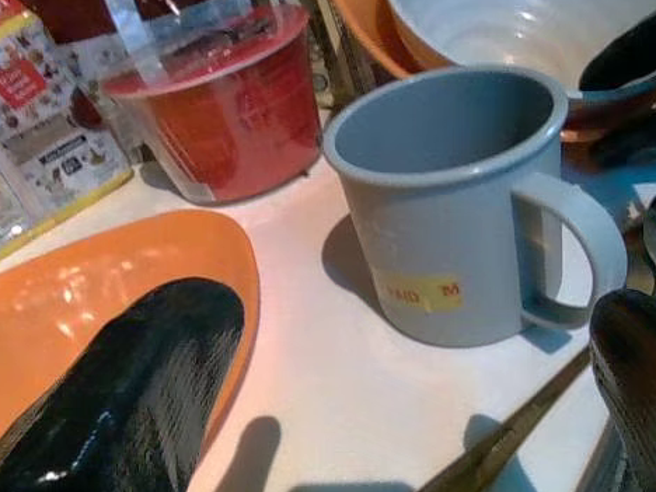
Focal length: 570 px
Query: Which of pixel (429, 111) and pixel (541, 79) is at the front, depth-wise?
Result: Of pixel (429, 111) and pixel (541, 79), the one in front from the camera's view is pixel (541, 79).
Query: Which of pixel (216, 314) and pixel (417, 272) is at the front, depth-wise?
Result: Of pixel (216, 314) and pixel (417, 272), the one in front from the camera's view is pixel (216, 314).
